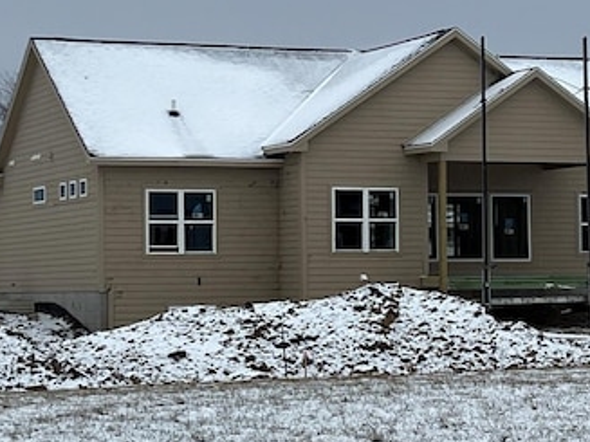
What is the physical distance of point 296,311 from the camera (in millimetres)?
25941

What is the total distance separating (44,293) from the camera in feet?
111

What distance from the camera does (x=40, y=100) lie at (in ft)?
114

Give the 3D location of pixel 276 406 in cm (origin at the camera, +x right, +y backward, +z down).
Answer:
(-19, -1670, 200)

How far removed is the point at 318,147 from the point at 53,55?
282 inches

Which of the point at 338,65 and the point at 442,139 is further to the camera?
the point at 338,65

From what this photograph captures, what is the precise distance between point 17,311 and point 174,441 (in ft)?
69.6

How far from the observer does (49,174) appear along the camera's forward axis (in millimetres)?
33899

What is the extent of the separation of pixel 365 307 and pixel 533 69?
25.8 ft

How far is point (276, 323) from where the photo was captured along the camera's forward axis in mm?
25186

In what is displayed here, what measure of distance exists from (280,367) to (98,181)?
879cm

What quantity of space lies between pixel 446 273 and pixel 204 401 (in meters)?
14.2

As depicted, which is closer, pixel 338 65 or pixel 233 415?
pixel 233 415

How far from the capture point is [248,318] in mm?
25461

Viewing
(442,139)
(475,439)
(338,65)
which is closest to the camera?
(475,439)

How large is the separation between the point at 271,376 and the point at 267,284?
30.3 ft

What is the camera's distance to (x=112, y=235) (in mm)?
30520

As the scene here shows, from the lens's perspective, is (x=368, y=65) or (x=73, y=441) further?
(x=368, y=65)

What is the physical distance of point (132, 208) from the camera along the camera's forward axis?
1211 inches

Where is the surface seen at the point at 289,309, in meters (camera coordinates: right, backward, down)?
(-0.09, -26.07, 1.49)

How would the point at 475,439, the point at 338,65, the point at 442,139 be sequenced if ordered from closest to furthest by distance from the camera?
the point at 475,439 → the point at 442,139 → the point at 338,65

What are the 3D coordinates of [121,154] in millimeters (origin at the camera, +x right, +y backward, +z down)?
(-3406, -30521, -1314)

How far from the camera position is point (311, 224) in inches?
1206
